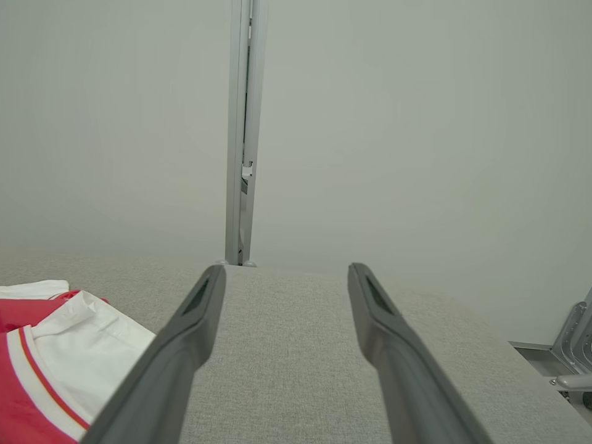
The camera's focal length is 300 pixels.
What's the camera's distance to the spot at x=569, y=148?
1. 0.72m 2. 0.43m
1
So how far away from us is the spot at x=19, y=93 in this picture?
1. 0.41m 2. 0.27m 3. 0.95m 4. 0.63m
4
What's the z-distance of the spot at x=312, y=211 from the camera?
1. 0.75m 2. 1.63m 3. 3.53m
1
